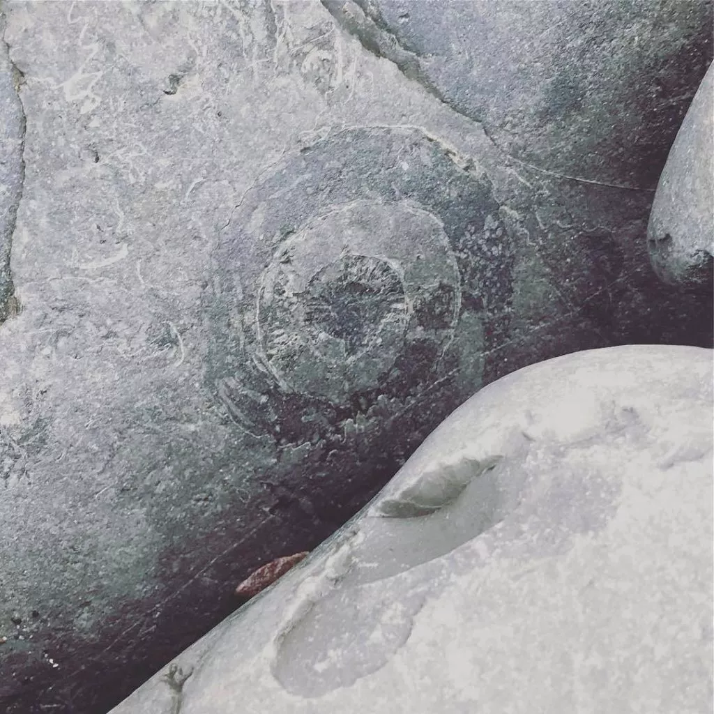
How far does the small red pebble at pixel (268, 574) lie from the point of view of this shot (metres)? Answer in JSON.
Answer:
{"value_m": 0.560}
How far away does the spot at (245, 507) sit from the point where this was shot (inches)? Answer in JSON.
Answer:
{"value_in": 21.7}
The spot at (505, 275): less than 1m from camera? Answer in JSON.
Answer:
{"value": true}
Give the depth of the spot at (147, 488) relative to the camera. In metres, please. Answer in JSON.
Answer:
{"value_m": 0.532}
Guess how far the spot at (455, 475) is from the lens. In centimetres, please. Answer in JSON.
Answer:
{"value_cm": 48.3}
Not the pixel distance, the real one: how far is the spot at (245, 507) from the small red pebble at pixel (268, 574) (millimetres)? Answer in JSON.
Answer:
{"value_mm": 35}
